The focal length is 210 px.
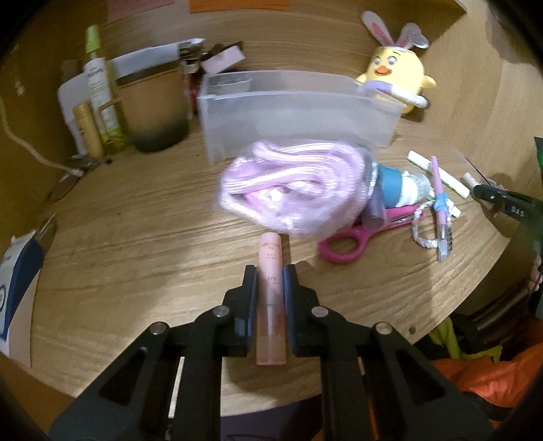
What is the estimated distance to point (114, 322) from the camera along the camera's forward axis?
0.10m

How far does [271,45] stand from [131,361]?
0.51 metres

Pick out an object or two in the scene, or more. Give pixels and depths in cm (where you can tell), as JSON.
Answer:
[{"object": "clear bin", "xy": [299, 112]}, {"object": "pink tube", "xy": [270, 271], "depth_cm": 11.6}, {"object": "worktop", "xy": [135, 237], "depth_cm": 15.2}]

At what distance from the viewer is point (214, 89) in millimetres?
283

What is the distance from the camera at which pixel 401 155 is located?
0.26 meters

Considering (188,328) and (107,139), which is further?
(107,139)

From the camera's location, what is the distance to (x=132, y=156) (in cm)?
24.0

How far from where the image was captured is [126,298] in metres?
0.12

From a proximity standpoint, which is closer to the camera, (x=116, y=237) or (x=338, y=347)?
(x=338, y=347)

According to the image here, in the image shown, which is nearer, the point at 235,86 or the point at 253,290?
the point at 253,290

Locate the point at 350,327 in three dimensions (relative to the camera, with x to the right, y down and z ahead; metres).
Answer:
(0.030, 0.041, 0.068)

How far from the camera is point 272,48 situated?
1.112ft

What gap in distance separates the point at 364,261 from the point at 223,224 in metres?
0.11

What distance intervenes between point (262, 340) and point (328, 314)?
39 millimetres

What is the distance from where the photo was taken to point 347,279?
13.3 cm

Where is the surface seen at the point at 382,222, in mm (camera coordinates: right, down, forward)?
(83, 2, 139)

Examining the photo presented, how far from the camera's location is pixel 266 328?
0.09 meters

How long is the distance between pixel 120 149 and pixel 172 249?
9.23 inches
